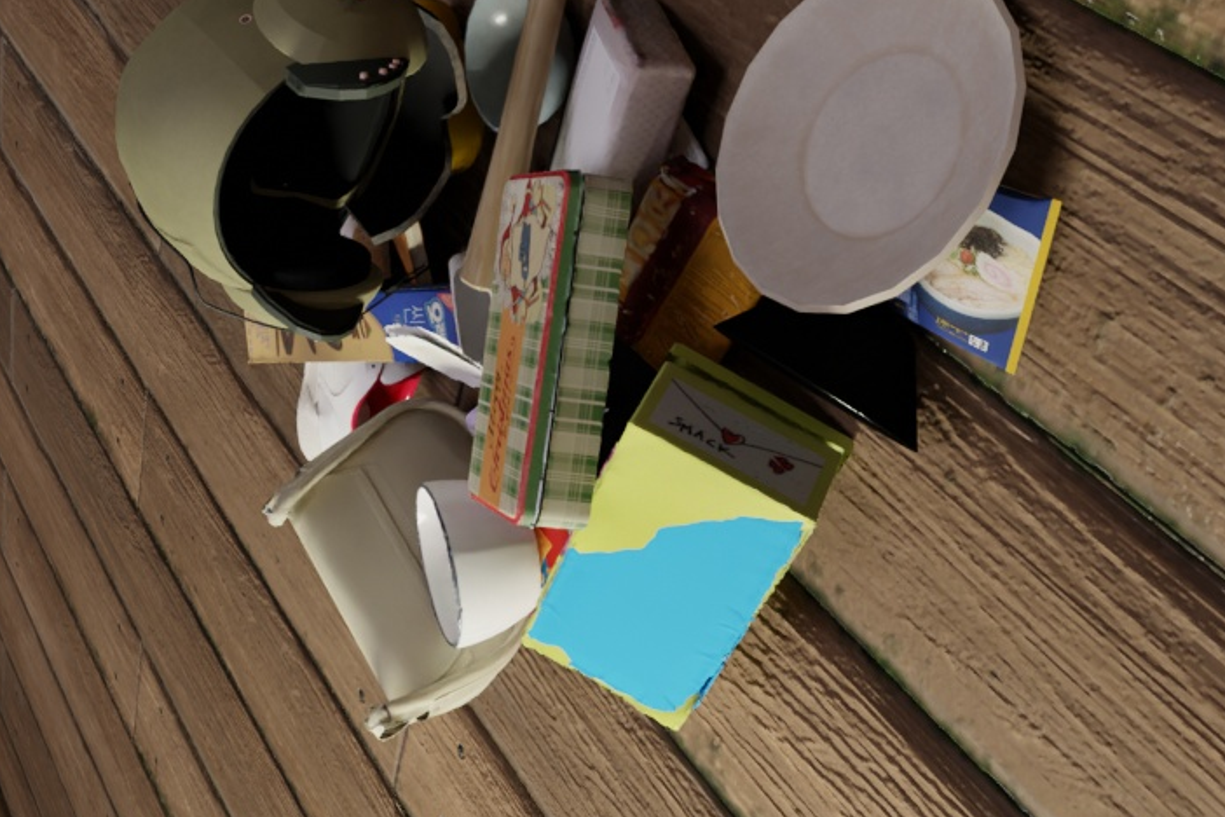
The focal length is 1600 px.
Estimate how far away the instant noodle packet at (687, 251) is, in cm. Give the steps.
Endpoints: (678, 158), (655, 369)
Actual span ~ 12.8 cm
Span in pixels = sqrt((678 - 655)**2 + (369 - 158)**2) = 212 px
Depth = focal length * actual span / span in pixels = 1600 * 12.8 / 212 = 96.6 cm
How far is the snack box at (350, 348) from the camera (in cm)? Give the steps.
Endpoints: (246, 347), (456, 320)
Actual span ~ 16.6 cm
Span in pixels = sqrt((456 - 246)**2 + (347 - 320)**2) = 212 px
Depth = focal length * actual span / span in pixels = 1600 * 16.6 / 212 = 125.3 cm
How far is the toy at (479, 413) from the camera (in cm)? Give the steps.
Endpoints: (464, 426), (607, 410)
Actual span ~ 9.8 cm
Span in pixels = sqrt((607 - 464)**2 + (426 - 410)**2) = 144 px
Depth = focal length * actual span / span in pixels = 1600 * 9.8 / 144 = 108.9 cm
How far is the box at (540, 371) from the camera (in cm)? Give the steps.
Endpoints: (574, 171), (529, 528)
Actual span ~ 21.1 cm
Span in pixels = sqrt((574 - 529)**2 + (528 - 171)**2) = 360 px
Depth = focal length * actual span / span in pixels = 1600 * 21.1 / 360 = 93.8 cm
